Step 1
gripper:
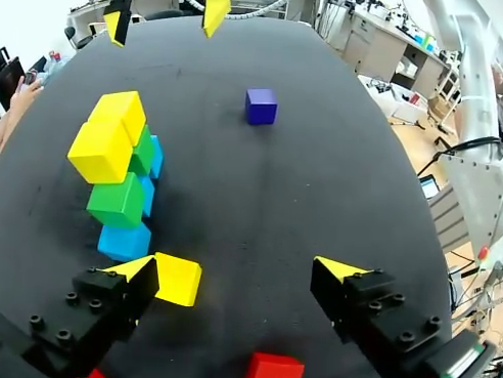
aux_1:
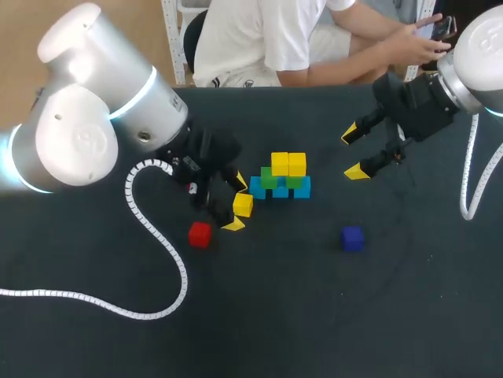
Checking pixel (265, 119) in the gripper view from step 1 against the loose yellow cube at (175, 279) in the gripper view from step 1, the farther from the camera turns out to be pixel (265, 119) in the gripper view from step 1.
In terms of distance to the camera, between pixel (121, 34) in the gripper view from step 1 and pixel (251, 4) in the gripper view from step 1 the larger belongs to pixel (251, 4) in the gripper view from step 1.
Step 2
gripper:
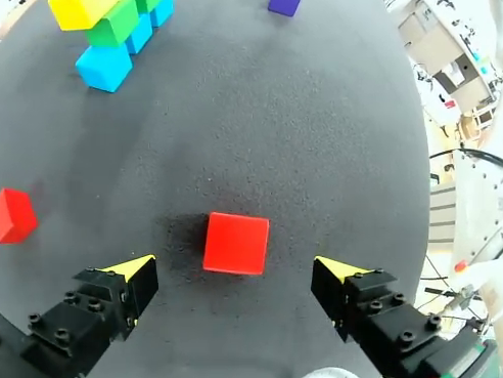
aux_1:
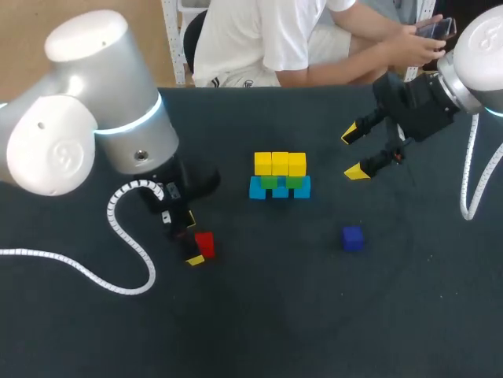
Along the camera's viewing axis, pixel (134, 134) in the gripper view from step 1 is 129 millimetres out.
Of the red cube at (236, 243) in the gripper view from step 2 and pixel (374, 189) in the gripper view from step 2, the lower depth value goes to the red cube at (236, 243) in the gripper view from step 2.
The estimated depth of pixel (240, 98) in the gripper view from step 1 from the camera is 268 millimetres.
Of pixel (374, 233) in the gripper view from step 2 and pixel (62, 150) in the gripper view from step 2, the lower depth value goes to pixel (62, 150) in the gripper view from step 2.
